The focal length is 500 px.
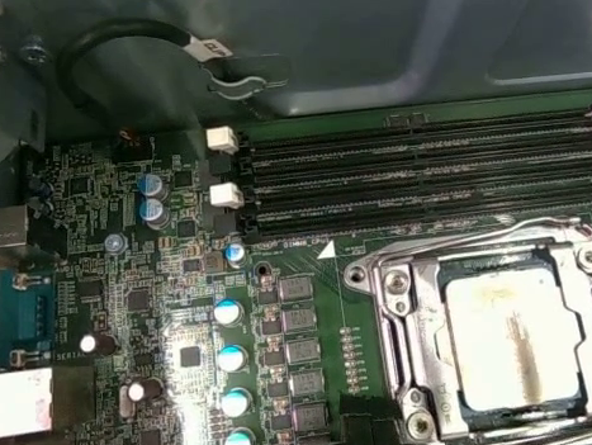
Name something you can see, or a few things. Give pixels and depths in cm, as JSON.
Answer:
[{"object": "cpu", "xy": [512, 342], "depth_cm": 16.1}]

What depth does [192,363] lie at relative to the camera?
170 mm

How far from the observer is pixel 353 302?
0.17m

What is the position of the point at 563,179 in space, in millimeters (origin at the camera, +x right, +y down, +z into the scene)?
(101, -16, 181)

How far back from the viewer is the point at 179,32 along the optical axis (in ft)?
0.48

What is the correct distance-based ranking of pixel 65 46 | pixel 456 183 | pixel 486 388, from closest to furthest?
pixel 65 46
pixel 486 388
pixel 456 183

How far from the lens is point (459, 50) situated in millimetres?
164

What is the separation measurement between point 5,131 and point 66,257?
5.9 cm

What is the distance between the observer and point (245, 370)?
0.17 metres

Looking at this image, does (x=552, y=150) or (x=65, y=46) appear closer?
(x=65, y=46)

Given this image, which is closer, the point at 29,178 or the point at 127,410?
the point at 127,410

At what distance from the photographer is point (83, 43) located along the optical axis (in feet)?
0.44

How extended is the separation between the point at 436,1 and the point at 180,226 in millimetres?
112

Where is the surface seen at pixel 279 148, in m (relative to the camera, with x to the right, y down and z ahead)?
(-0.006, -0.027, 0.186)

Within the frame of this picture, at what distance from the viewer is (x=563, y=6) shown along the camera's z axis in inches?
5.76

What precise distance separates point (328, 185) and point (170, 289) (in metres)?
0.07

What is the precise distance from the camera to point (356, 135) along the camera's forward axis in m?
0.19

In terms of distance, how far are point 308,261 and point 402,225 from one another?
0.120 ft
